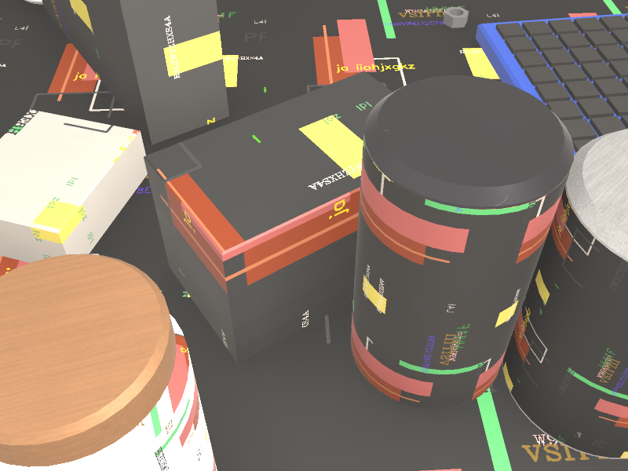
Prompt: Please report the distance between the lens and the box at column 268, row 213.
Response: 10.0 in

Prompt: The nut at column 455, row 17: more than 30 in from the lens or not?
Response: no

Prompt: How far does the camera sit from the can at column 450, row 233?
Response: 7.8 in

